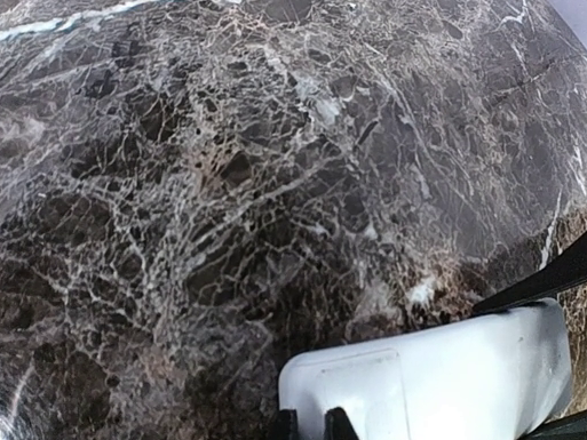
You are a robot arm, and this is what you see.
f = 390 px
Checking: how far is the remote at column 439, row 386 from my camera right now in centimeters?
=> 11.1
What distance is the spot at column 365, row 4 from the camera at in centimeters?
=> 19.3
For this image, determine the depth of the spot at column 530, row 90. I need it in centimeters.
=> 24.2
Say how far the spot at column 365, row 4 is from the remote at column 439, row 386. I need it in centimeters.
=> 19.2
